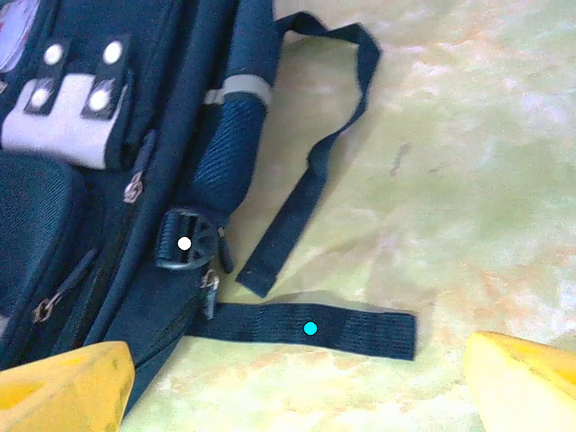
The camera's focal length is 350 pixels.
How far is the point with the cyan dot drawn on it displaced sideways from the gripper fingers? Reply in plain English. With respect to the gripper tips, the lateral displacement of the point with the cyan dot drawn on it is 0.4 inches to the right.
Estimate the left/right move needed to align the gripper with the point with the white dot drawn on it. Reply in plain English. In the left-right direction, the point with the white dot drawn on it is displaced from the claw by 2.3 inches to the left.
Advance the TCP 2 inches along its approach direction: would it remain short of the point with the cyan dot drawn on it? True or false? true
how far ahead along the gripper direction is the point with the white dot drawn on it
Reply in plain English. Along the gripper's pointing direction, the point with the white dot drawn on it lies ahead of the fingertips by 3.8 inches.
